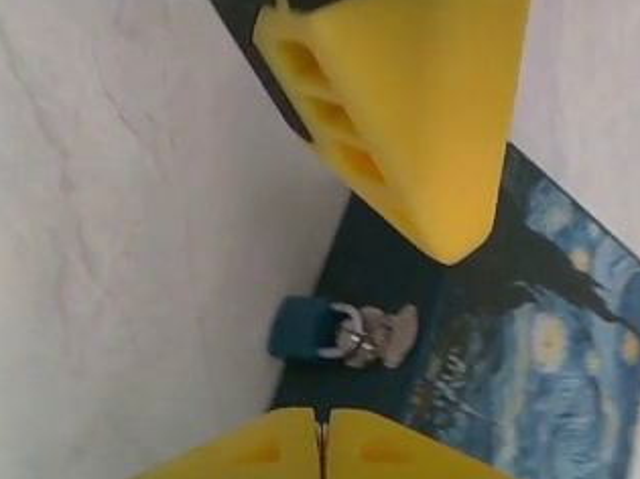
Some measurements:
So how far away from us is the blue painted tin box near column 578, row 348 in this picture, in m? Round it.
Roughly 0.32 m.

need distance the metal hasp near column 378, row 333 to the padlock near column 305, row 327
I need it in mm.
Roughly 32 mm.

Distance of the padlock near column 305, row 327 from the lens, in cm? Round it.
Roughly 31 cm.

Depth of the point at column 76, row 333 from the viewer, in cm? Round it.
Roughly 27 cm.

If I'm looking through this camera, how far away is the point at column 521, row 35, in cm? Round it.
Roughly 14 cm.

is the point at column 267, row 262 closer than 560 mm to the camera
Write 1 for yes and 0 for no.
1

